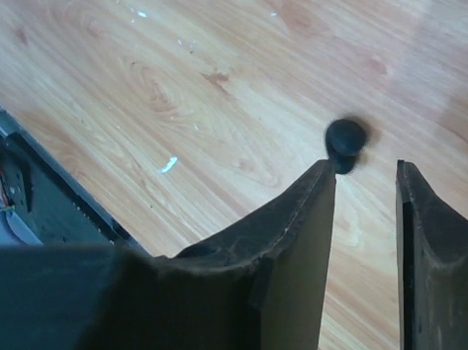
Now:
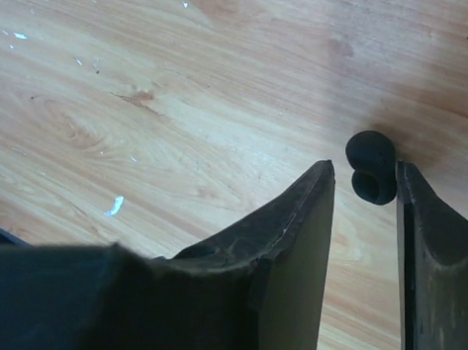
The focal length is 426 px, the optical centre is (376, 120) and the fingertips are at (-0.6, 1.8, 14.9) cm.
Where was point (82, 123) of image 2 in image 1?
[165, 90]
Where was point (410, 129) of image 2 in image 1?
[417, 139]
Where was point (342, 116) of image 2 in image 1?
[368, 119]
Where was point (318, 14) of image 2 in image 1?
[367, 39]
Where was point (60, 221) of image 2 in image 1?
[117, 171]
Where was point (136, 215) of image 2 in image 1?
[182, 175]
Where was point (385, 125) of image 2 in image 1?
[398, 132]
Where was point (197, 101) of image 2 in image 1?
[260, 88]
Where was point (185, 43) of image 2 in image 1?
[264, 43]
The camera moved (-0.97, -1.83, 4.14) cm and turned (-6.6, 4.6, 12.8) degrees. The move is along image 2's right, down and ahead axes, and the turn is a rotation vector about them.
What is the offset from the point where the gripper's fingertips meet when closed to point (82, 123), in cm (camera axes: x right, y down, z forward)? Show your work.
Match in image 1: (165, 90)
Lens distortion: small
Without the rotation = (165, 90) rotated by (6.6, -4.6, -12.8) degrees = (112, 92)
Parallax in y = 92 − 123 = -31 px
Pixels from centre = 92 − 120 = -28 px
Depth = (focal length × move down − pixels from centre × move ahead) / parallax = (426 × (-1.83) − (-28) × 4.14) / (-31) = (-779.58 − (-115.92)) / (-31) = -663.66 / (-31) = 21.4 cm
Right of the camera = (x − centre x) × depth / focal length = (82 − 376) × 21.4 / 426 = -14.8 cm
Down from the camera = (y − centre y) × depth / focal length = (123 − 120) × 21.4 / 426 = 0.2 cm
Offset = (right, down, depth) − fingertips = (-14.8, 0.2, 21.4) − (-0.6, 1.8, 14.9) = (-14.2, -1.6, 6.5) cm
Between the fingers? no
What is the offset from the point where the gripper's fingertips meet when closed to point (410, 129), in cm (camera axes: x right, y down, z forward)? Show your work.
Match in image 1: (417, 139)
Lens distortion: small
Without the rotation = (417, 139) rotated by (6.6, -4.6, -12.8) degrees = (381, 85)
Parallax in y = 85 − 129 = -44 px
Pixels from centre = 85 − 120 = -35 px
Depth = (focal length × move down − pixels from centre × move ahead) / parallax = (426 × (-1.83) − (-35) × 4.14) / (-44) = (-779.58 − (-144.9)) / (-44) = -634.68 / (-44) = 14.4 cm
Right of the camera = (x − centre x) × depth / focal length = (410 − 376) × 14.4 / 426 = 1.1 cm
Down from the camera = (y − centre y) × depth / focal length = (129 − 120) × 14.4 / 426 = 0.3 cm
Offset = (right, down, depth) − fingertips = (1.1, 0.3, 14.4) − (-0.6, 1.8, 14.9) = (1.7, -1.5, -0.5) cm
Between the fingers? maybe
